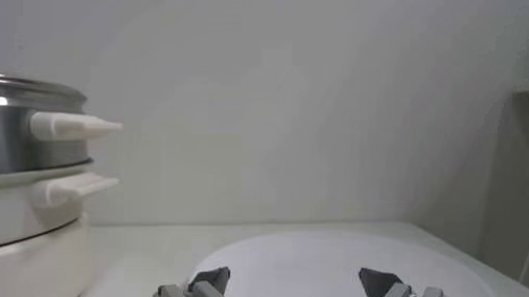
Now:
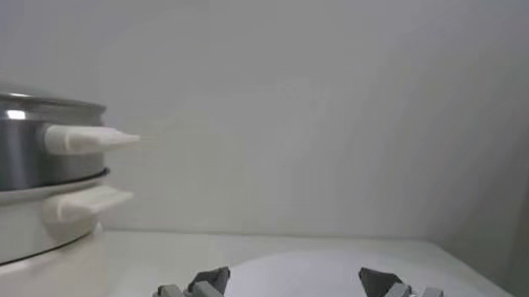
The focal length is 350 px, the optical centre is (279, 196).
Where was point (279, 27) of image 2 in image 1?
[252, 17]
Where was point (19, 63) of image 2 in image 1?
out of view
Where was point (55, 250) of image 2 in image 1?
[45, 234]
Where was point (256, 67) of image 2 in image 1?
[231, 57]
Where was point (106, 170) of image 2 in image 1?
[90, 159]
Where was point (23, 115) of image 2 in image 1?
[6, 102]
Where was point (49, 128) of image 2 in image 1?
[34, 114]
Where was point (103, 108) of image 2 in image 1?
[84, 98]
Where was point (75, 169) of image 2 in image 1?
[60, 155]
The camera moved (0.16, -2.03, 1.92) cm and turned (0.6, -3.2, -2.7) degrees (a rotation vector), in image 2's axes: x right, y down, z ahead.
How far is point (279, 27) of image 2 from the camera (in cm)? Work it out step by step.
In image 1: (252, 17)
Lens distortion: small
Without the rotation = (252, 17) rotated by (-0.6, 3.2, 2.7) degrees = (280, 21)
Disparity in y = 21 - 27 = -6 px, too small to triangulate
Depth by eye ≈ 62.8 cm
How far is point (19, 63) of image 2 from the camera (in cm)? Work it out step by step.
In image 1: out of view, so can't triangulate
Depth by eye ≈ 62.0 cm
